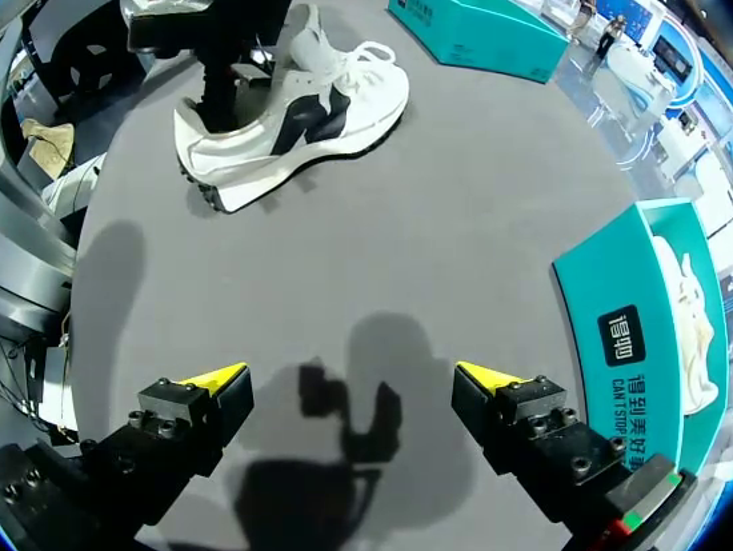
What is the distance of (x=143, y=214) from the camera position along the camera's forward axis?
0.860 ft

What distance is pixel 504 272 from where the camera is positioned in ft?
0.906

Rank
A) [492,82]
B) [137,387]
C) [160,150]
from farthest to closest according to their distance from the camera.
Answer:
[492,82]
[160,150]
[137,387]

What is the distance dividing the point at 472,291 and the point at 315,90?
247 millimetres

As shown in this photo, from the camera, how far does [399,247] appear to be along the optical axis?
0.902ft

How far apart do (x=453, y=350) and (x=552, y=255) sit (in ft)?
0.585

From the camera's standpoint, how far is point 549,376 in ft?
0.793

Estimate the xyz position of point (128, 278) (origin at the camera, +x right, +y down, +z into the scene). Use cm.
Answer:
(-26.7, 0.5, 23.5)

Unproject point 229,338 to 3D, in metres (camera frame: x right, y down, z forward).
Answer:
(-0.123, 0.058, 0.231)

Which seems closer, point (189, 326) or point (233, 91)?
point (233, 91)

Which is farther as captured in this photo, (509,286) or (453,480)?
(509,286)

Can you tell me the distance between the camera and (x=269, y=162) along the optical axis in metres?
0.249

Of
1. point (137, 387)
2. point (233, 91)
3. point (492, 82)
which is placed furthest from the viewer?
point (492, 82)

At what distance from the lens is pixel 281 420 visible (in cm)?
21.2

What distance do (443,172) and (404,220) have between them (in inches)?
3.49

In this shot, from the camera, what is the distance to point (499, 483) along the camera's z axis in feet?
0.663

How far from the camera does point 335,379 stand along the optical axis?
0.751 feet

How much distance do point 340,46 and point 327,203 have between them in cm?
38.6

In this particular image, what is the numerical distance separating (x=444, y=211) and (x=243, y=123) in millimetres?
224

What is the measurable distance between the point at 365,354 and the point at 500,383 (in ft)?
0.530

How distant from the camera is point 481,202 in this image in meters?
0.304

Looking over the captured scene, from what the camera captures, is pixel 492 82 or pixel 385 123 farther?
pixel 492 82

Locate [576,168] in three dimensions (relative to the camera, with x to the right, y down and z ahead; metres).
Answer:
(0.358, -0.175, 0.355)
